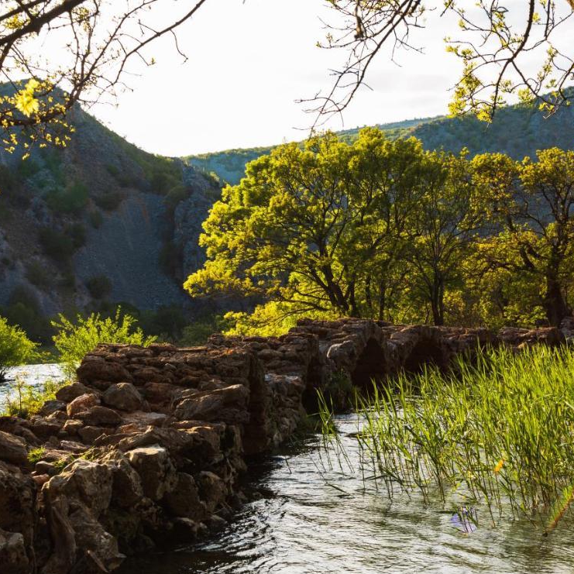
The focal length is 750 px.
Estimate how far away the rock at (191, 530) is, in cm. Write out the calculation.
Edges: (170, 530), (208, 530)
Actual size ≈ 36.5 cm
Size in the image = 208 - 170 = 38 px
Distance from the camera = focal length * actual size / size in the image = 750 * 36.5 / 38 = 720.4 cm
